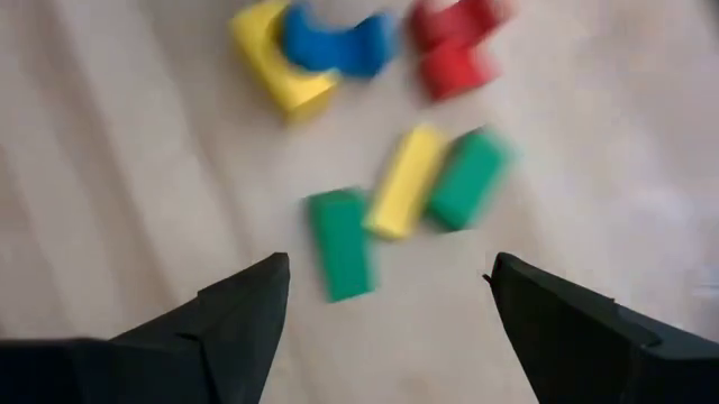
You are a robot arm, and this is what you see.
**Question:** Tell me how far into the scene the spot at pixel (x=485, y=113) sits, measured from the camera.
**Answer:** Approx. 25.7 cm

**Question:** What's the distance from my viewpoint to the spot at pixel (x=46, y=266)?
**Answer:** Approx. 17.2 cm

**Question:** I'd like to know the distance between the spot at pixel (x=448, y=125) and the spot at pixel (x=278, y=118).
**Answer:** Approx. 11.3 cm

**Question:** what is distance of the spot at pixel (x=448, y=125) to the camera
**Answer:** Approx. 24.7 cm

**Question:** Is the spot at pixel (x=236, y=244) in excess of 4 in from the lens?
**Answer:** Yes

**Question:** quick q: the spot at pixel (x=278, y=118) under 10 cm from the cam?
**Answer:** No

